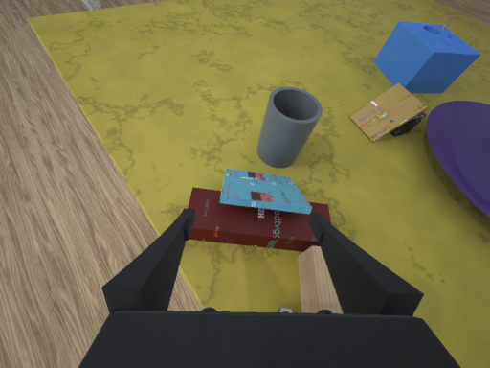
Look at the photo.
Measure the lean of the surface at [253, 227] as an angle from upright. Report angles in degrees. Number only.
90
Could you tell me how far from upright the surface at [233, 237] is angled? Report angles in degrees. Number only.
1
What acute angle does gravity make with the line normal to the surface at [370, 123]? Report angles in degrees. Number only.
37
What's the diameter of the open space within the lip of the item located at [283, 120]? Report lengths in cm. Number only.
4.3
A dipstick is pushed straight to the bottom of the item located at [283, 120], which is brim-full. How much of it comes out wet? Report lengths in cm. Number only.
6.1
